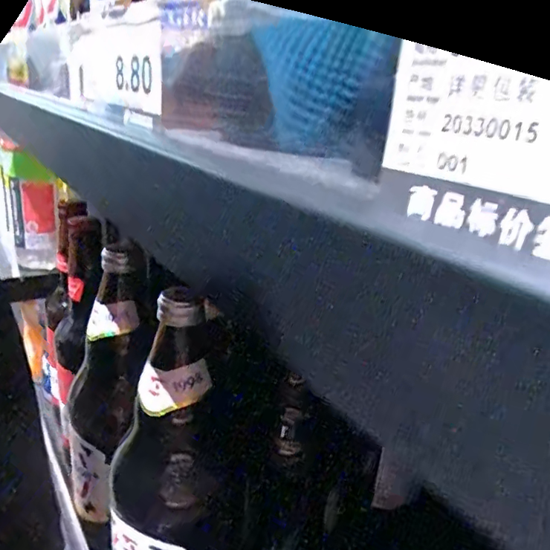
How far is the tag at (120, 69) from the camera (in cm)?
18.5
